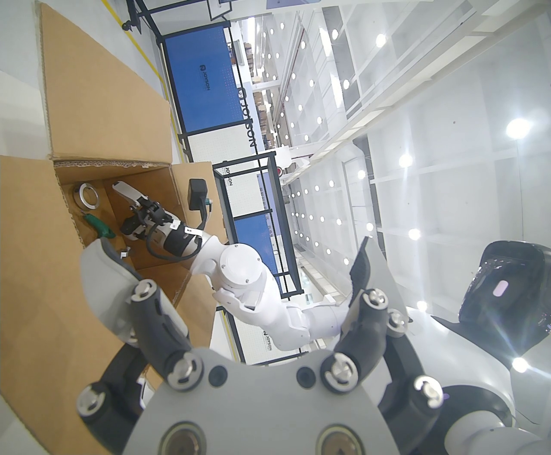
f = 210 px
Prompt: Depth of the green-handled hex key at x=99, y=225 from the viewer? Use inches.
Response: 15.3 in

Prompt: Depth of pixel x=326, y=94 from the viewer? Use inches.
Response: 185.6 in

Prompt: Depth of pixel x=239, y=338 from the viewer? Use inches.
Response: 129.2 in

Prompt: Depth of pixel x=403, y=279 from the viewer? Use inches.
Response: 180.9 in

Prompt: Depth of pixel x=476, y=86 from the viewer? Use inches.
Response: 113.1 in

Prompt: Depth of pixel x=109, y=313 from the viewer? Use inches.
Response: 3.0 in

